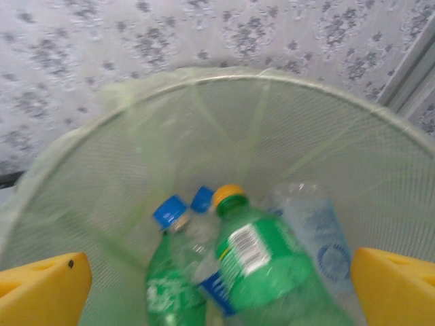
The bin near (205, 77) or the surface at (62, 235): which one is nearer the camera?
Looks like the surface at (62, 235).

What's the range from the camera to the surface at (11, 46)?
About 11.2 in.

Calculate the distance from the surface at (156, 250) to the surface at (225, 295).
Roughly 3.9 in.

